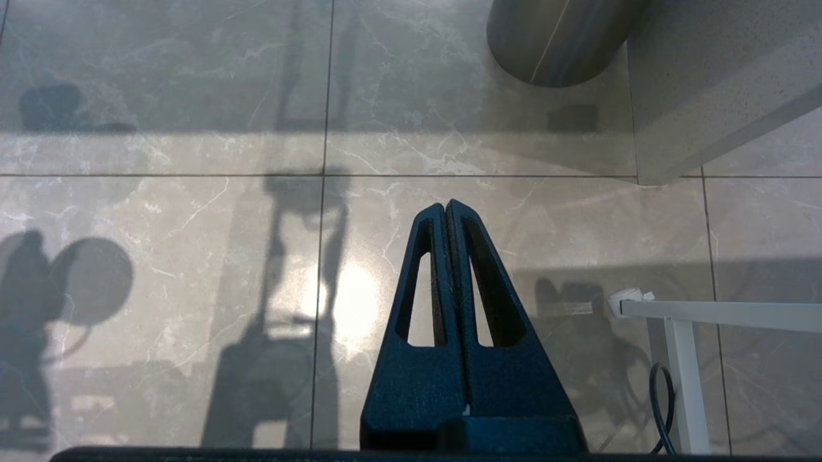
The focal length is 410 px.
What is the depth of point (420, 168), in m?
0.657
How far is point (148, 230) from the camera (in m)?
0.662
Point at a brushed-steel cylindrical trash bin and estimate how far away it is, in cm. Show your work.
Pixel: (555, 37)
Endpoints: (489, 43), (621, 43)
Size in the image = 621 - 489 = 132 px
Physical size ≈ 19.5 cm
Distance from the camera = focal length * physical size / size in the image = 410 * 19.5 / 132 = 60.6 cm
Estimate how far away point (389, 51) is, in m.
0.690
